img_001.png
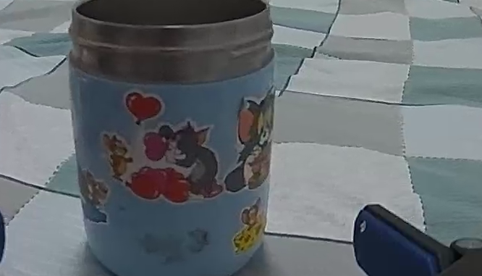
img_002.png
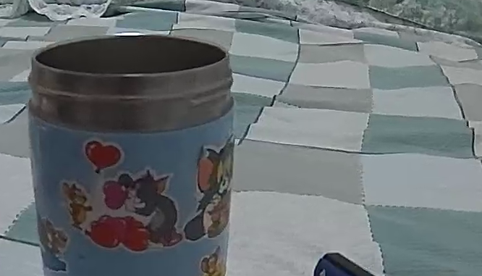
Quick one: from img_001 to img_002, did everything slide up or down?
down
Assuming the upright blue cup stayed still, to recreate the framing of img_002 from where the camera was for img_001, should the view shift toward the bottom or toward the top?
toward the top
